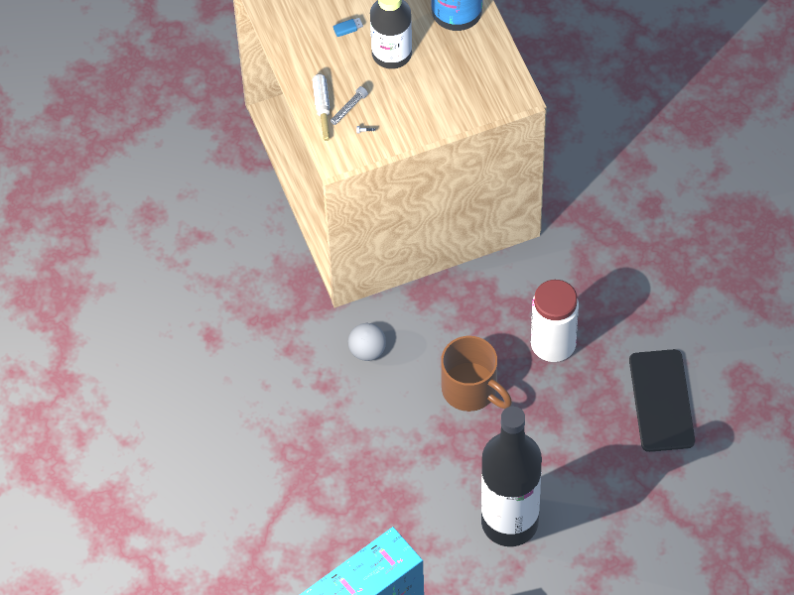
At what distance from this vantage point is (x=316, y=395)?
163.59 inches

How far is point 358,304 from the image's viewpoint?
13.854 feet

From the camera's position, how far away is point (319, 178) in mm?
4314

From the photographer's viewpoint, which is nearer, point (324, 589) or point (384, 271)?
point (324, 589)

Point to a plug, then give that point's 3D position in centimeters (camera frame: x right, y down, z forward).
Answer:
[347,27], at (-6.5, -35.7, 404.8)

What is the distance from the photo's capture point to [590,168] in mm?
4324

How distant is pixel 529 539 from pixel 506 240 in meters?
0.448

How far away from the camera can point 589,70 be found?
14.451 feet

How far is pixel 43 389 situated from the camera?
13.674 ft

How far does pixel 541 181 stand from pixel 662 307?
0.250 metres

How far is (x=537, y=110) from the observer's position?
399.0cm

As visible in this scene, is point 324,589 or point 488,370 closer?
point 324,589

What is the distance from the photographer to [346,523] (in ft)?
13.322

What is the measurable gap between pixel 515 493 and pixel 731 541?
330mm

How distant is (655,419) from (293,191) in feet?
2.011

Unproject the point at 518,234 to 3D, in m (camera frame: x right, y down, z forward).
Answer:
(0.168, -0.087, 4.244)

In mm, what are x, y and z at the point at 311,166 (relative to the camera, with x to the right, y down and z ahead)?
(-121, -185, 4324)

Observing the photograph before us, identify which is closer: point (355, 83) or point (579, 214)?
point (355, 83)

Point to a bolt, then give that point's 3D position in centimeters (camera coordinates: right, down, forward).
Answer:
(349,104), at (-6.1, -25.1, 398.7)
